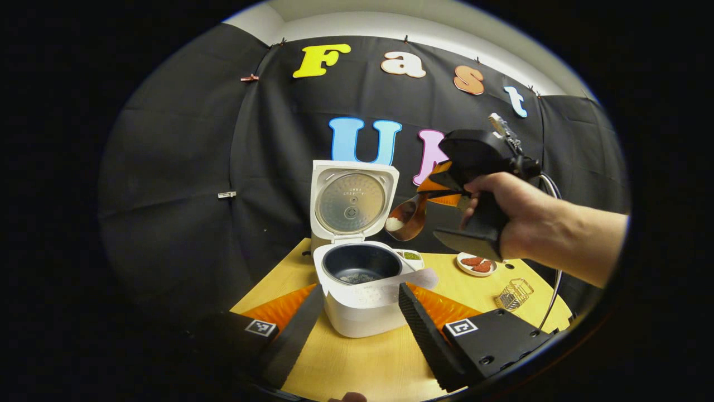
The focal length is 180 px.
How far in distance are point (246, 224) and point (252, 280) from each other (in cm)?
38.5

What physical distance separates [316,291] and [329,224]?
0.361m

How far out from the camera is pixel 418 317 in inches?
3.56

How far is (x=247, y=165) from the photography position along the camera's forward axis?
2.451ft

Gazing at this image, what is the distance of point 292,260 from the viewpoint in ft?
2.114

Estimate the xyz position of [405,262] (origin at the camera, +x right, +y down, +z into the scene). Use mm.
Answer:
(125, 173, 441)

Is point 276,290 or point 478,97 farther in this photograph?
point 478,97

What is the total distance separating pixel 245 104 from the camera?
64.3 cm

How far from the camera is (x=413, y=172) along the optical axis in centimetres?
76.8

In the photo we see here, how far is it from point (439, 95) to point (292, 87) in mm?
736

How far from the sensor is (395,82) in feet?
2.141

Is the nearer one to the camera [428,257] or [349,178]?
[349,178]

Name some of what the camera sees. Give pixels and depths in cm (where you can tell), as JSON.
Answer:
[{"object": "rice cooker", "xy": [360, 305], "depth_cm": 24.1}, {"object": "wooden table", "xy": [385, 363]}, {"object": "wooden spoon", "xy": [406, 218]}]

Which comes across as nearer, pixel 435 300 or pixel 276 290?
pixel 435 300

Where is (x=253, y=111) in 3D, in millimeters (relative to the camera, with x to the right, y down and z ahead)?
(-537, -540, 676)

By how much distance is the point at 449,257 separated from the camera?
744 mm

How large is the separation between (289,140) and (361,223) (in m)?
0.564

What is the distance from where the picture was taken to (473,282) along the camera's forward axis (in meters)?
0.520
